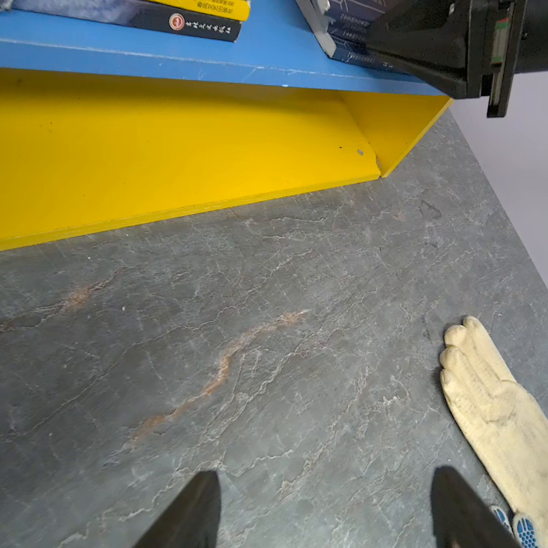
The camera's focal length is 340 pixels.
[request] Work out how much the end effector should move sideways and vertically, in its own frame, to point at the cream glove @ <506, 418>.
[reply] right by 22.2 centimetres, then down by 20.9 centimetres
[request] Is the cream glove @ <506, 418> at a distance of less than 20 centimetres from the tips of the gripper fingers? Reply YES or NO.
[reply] NO
